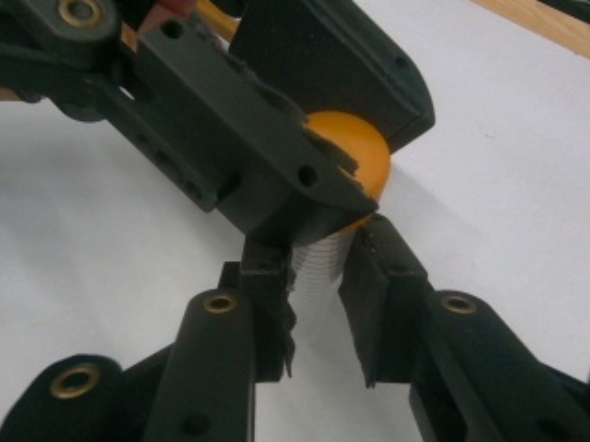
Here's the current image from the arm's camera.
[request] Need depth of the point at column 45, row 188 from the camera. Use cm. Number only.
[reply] 25.3
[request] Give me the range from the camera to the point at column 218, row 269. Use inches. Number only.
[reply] 8.9
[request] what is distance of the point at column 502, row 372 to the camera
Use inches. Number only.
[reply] 2.2
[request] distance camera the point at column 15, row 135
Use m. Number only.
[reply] 0.278
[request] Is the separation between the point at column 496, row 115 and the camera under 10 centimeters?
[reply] Nope
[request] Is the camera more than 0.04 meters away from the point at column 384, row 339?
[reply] Yep
